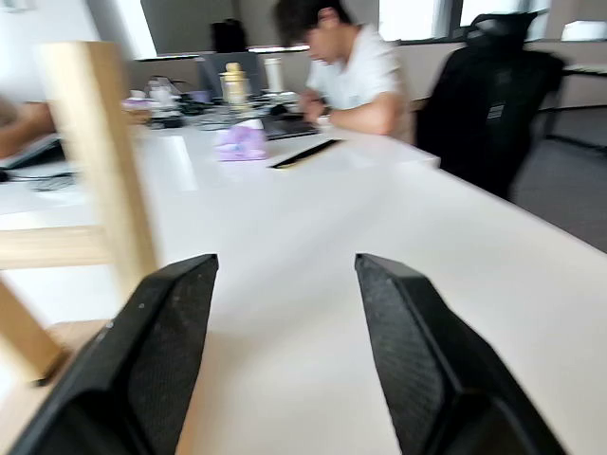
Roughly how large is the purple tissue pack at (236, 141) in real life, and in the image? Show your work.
Real size ≈ 12.0 cm
Endpoints: (216, 144), (265, 138)
Size in the image = √((265 - 216)² + (144 - 138)²) = 49 px
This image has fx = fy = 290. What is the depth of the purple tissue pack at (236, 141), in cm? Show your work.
Distance = focal length · real size / size in the image = 290 · 12.0 / 49 = 71.0 cm
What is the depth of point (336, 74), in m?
1.041
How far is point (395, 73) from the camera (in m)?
0.843
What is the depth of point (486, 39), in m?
1.051
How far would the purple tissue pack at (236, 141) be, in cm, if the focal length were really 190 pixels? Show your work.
Distance = focal length · real size / size in the image = 190 · 12.0 / 49 = 46.5 cm
